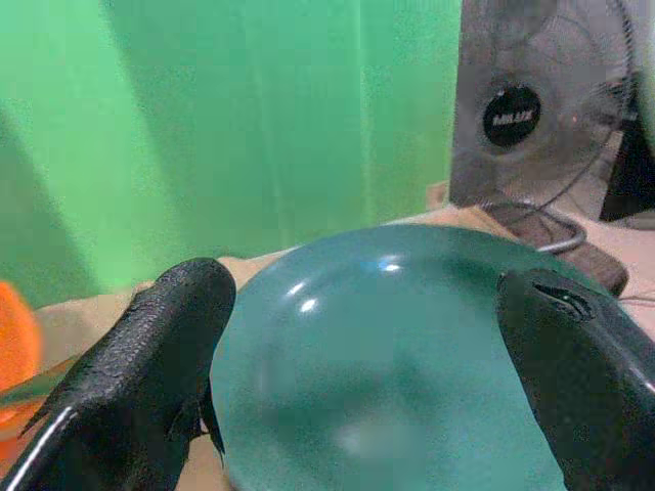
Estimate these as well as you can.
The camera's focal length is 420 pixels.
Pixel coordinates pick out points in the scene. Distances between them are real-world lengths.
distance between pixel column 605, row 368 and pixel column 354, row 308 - 0.200 meters
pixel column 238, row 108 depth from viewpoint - 0.302 meters
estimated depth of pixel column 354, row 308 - 0.261 meters
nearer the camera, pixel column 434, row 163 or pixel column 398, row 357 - pixel column 398, row 357
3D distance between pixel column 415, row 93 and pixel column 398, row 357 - 0.212 meters
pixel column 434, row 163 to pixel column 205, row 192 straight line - 0.197 meters
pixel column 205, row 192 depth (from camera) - 0.325 meters
